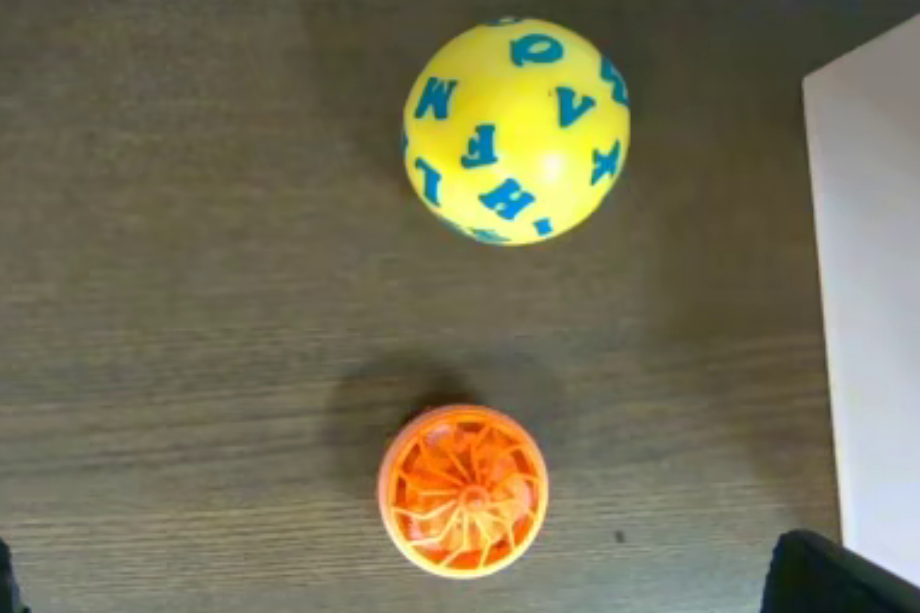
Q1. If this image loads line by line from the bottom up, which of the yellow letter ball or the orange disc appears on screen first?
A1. the orange disc

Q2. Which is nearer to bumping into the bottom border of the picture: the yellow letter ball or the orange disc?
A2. the orange disc

